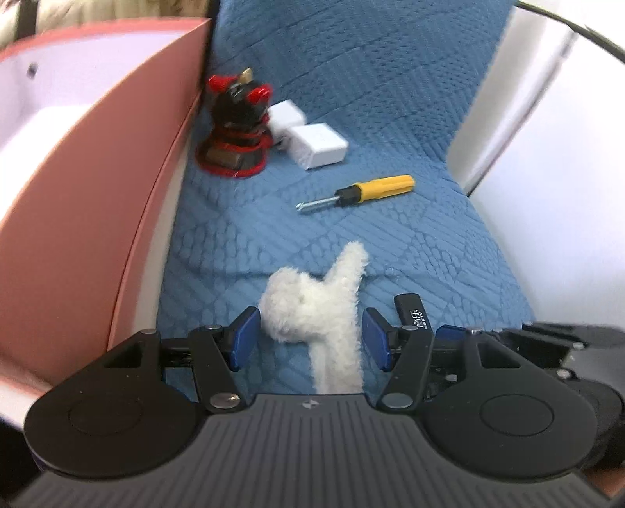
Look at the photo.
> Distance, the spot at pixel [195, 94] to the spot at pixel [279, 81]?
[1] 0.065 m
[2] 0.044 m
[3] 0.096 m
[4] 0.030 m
3
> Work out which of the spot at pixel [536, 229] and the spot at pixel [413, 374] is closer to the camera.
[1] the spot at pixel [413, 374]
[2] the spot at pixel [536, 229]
1
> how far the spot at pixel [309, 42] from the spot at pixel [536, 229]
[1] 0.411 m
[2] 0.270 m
1
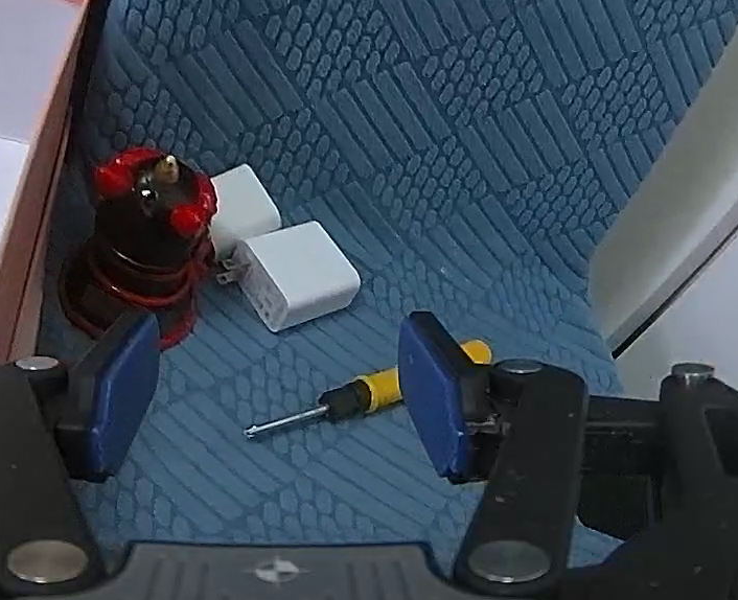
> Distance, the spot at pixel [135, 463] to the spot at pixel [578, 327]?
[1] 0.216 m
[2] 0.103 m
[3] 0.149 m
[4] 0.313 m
4
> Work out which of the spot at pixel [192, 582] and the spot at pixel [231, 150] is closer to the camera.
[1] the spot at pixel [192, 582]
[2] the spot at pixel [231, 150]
1
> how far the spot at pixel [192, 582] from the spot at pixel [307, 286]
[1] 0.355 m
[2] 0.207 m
1
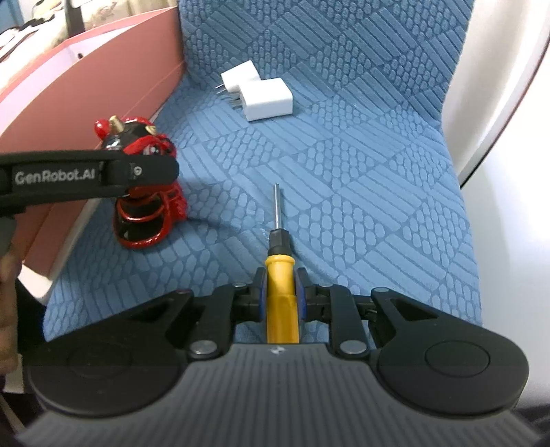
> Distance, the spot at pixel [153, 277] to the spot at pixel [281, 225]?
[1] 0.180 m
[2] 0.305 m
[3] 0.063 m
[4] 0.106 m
4
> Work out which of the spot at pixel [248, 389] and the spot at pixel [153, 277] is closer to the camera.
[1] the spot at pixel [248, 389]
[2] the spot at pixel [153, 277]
1
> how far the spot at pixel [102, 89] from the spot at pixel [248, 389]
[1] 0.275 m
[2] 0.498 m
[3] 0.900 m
1
